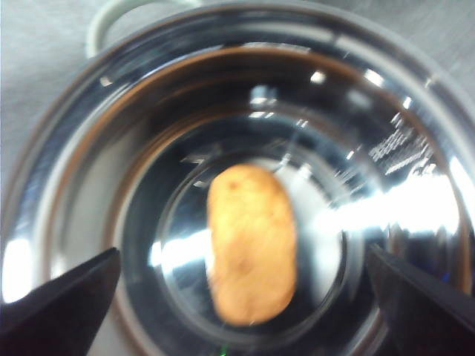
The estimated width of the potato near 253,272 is 4.6 centimeters.
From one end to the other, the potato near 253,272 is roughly 8.9 centimeters.
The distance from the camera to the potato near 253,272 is 17.8 centimeters.
